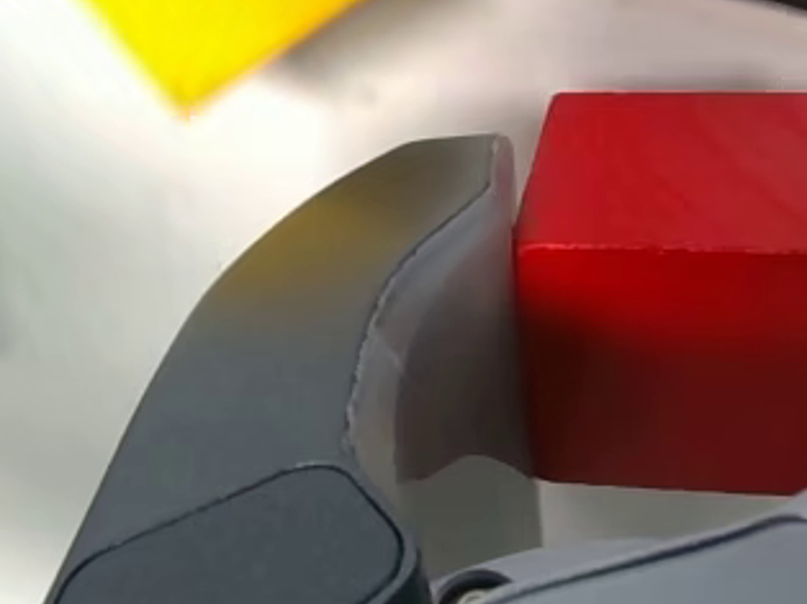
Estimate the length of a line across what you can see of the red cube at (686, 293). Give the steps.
Real size: about 5.5 cm
Edges: (686, 93), (686, 489)
Apparent size = 489 - 93 = 396 px
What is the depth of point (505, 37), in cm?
18.1
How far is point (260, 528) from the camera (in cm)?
7.2
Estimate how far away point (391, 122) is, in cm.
19.1
